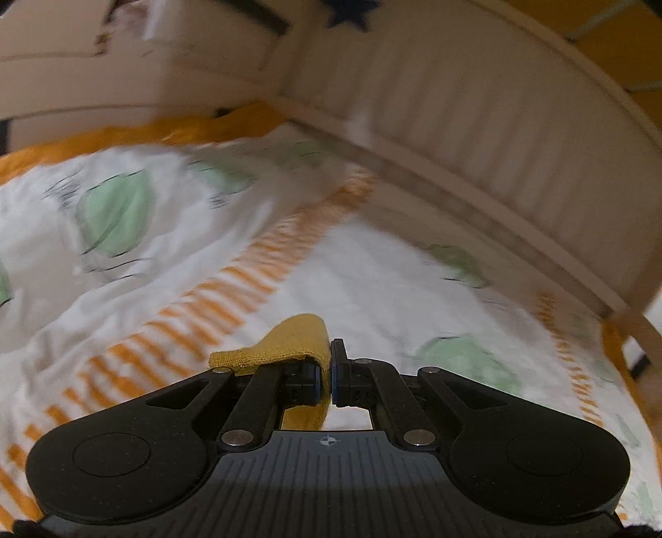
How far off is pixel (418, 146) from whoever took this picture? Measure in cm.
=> about 101.5 cm
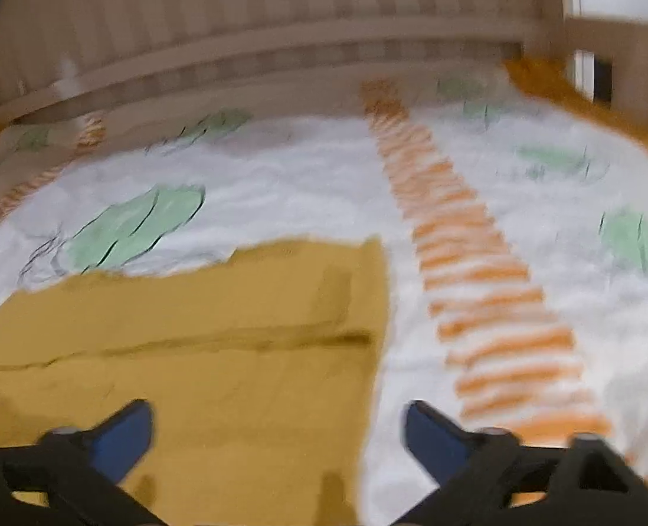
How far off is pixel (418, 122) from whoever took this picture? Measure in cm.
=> about 77.9 cm
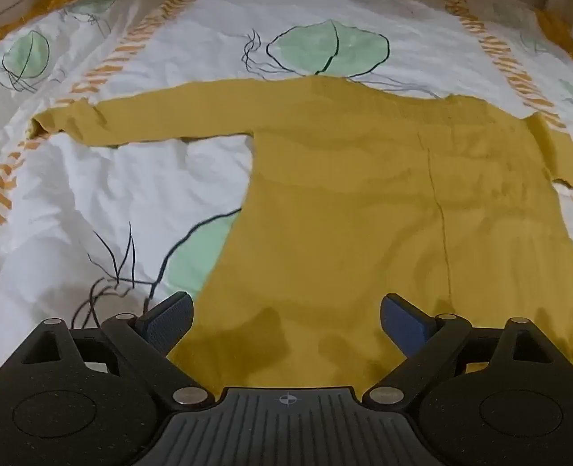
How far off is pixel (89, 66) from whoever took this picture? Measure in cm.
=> about 50.8 cm
